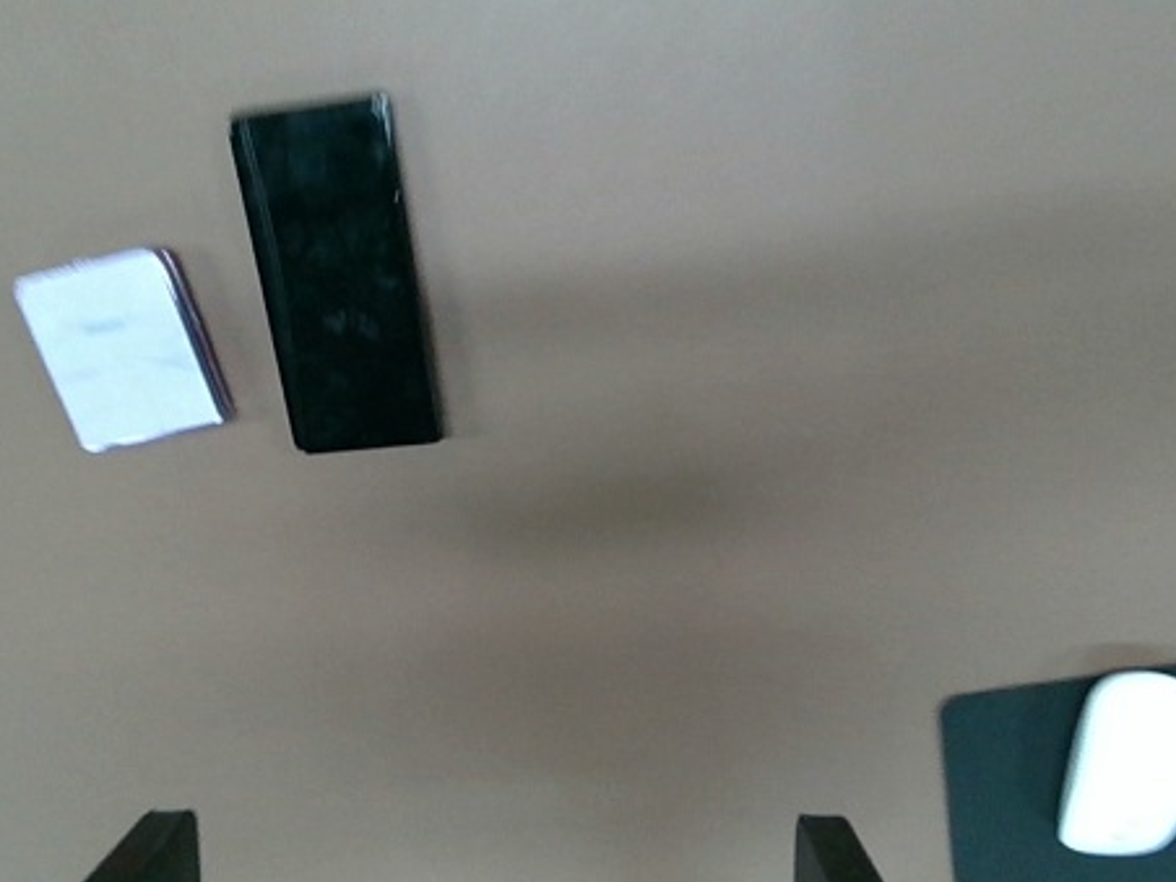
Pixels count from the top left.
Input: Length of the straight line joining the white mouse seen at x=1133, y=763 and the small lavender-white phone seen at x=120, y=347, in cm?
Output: 53.5 cm
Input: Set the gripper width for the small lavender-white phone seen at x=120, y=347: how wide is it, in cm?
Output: 7.7 cm
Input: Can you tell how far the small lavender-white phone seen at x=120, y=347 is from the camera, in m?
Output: 0.462 m
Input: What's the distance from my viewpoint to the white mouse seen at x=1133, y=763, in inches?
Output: 19.9 in
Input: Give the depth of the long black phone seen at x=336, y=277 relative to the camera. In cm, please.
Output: 45.5 cm
